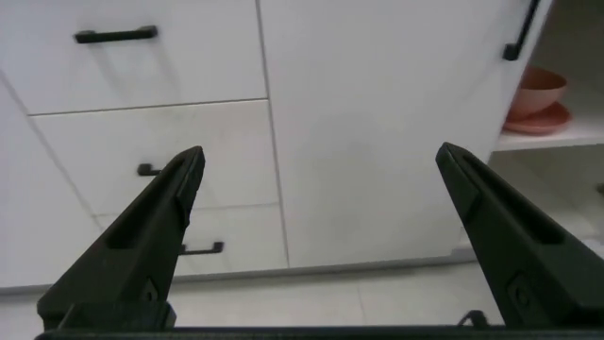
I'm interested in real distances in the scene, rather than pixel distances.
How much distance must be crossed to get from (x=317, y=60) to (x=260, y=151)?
17.9 centimetres

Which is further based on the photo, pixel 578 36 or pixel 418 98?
pixel 578 36

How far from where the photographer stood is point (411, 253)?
0.726 meters

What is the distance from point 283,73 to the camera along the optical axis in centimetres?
45.4

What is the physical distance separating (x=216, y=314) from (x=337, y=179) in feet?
1.568

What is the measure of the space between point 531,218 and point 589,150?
932 millimetres

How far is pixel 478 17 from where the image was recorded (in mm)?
424

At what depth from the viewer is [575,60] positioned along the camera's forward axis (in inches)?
31.08

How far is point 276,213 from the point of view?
2.047 feet

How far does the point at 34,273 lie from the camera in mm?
737

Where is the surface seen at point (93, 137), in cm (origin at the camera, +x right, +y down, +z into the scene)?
(-34.4, -6.2, 51.3)

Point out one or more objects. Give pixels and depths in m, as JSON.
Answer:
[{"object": "drawers", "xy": [151, 142], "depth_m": 0.519}, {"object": "closed door", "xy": [377, 132], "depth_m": 0.521}]

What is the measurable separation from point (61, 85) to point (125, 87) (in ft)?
0.313

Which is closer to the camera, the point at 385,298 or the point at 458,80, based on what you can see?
the point at 458,80

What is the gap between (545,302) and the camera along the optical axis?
73mm

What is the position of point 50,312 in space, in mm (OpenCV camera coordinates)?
(-50, 27, 62)

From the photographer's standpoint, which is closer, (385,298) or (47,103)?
(47,103)

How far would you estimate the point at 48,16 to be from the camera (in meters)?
0.406
